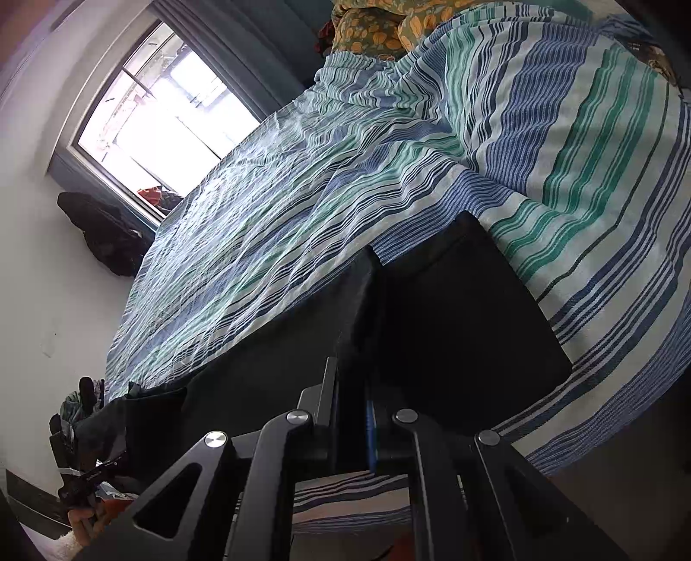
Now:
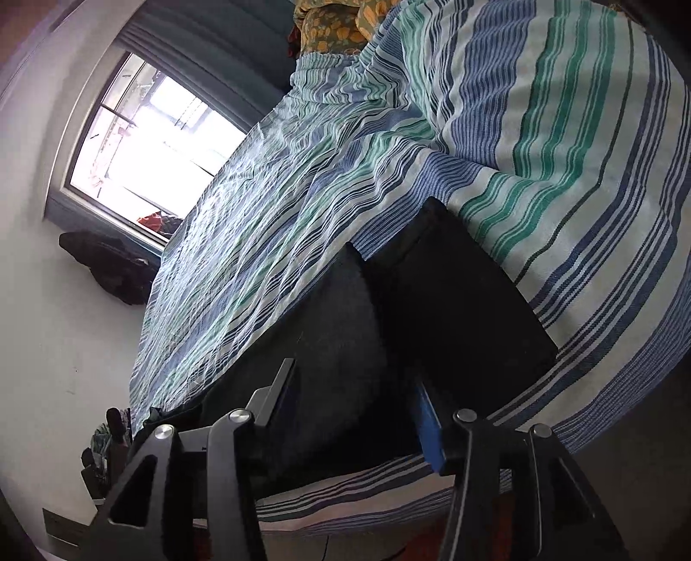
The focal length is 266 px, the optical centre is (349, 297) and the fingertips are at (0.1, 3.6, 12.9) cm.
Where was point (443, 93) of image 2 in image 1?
[483, 116]
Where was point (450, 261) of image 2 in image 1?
[480, 274]
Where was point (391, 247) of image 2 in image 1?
[417, 253]
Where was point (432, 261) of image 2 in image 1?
[463, 271]
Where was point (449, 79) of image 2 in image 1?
[492, 104]
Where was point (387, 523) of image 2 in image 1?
[386, 524]
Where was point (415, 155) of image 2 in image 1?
[447, 169]
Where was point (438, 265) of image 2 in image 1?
[469, 276]
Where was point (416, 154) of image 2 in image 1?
[449, 169]
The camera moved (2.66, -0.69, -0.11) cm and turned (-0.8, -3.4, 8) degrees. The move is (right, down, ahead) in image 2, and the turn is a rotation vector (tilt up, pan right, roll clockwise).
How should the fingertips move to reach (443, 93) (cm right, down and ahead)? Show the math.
Match in image 1: (483, 116)
Lens distortion: too large to triangulate
Depth by eye ≈ 17.4 cm
Right of the camera ≈ 8.4 cm
Down from the camera ≈ -18.1 cm
From the fingertips = (right, down, depth) - fingertips = (8.4, -18.1, 17.4) - (0.1, 3.6, 12.9) = (8.3, -21.7, 4.5) cm
Between the fingers? no
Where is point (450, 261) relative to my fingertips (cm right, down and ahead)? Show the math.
Match in image 1: (480, 274)
Lens distortion: too large to triangulate
Depth by eye ≈ 13.8 cm
Right of the camera ≈ 5.6 cm
Down from the camera ≈ -2.0 cm
From the fingertips = (right, down, depth) - fingertips = (5.6, -2.0, 13.8) - (0.1, 3.6, 12.9) = (5.5, -5.6, 0.9) cm
Between the fingers? no
